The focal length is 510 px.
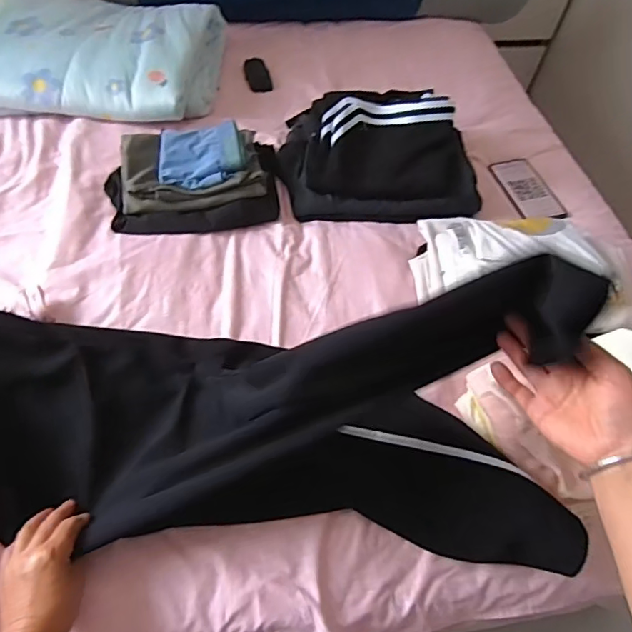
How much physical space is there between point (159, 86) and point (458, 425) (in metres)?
0.798

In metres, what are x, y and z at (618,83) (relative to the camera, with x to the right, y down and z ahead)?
(1.001, -0.774, 1.810)

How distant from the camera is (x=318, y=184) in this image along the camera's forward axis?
2.822ft

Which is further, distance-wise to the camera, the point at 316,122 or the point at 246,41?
the point at 246,41

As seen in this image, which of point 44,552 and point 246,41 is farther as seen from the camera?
point 246,41

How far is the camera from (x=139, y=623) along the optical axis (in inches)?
19.66

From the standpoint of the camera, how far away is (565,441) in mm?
434

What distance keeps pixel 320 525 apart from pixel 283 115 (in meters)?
0.804

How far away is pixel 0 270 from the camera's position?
73.4cm

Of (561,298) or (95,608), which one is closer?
(561,298)

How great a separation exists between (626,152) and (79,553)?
1678 mm

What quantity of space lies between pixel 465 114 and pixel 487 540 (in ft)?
2.802

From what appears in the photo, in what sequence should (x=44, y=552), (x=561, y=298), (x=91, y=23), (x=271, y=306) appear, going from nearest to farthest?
1. (x=561, y=298)
2. (x=44, y=552)
3. (x=271, y=306)
4. (x=91, y=23)

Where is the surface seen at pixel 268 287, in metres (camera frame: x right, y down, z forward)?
(-0.075, -0.043, 0.768)

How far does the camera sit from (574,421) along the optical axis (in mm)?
440

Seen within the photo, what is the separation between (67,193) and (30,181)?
0.088 meters

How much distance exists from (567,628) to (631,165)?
1.191 m

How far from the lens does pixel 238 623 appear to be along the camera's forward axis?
0.504 meters

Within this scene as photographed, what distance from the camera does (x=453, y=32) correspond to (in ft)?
4.224

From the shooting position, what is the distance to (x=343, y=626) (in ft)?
1.697

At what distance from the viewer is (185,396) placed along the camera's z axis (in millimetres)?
617

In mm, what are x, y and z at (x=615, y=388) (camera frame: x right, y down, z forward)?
(231, 57, 413)

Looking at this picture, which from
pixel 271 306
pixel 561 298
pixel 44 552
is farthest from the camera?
pixel 271 306
